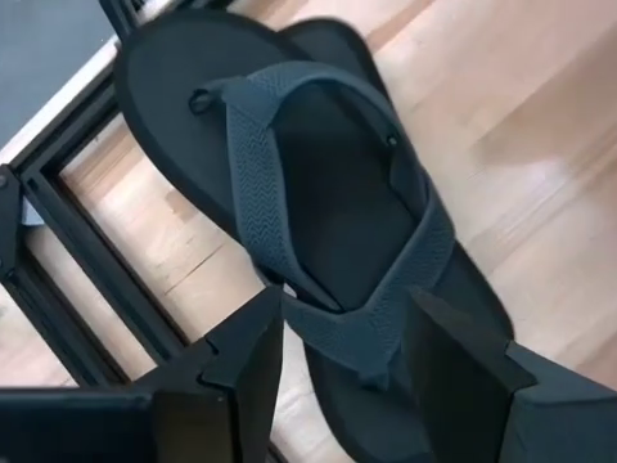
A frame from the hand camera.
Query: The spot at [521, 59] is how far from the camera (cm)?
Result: 27 centimeters
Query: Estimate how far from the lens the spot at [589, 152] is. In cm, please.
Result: 26 centimeters
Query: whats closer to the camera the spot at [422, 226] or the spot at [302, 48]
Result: the spot at [422, 226]
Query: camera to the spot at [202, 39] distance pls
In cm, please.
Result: 24 centimeters
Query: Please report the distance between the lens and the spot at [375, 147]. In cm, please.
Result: 24 centimeters
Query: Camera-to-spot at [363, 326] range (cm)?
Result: 22 centimeters
